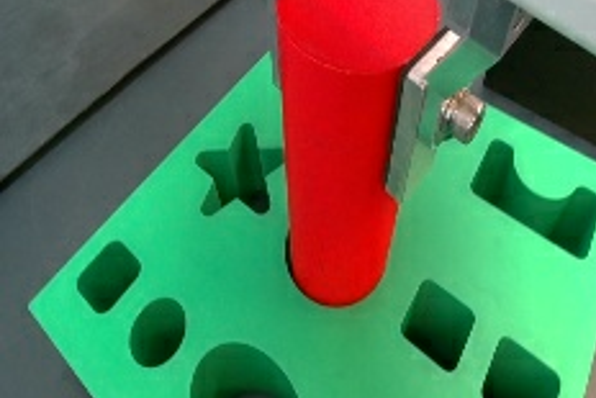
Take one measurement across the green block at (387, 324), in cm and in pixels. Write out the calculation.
Physical size ~ 24.9 cm
Edge pixels: (74, 257), (589, 368)
Size in the image = sqrt((589 - 74)**2 + (368 - 257)**2) = 527 px
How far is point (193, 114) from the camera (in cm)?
33.2
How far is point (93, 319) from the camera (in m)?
0.191
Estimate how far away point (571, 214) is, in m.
0.228
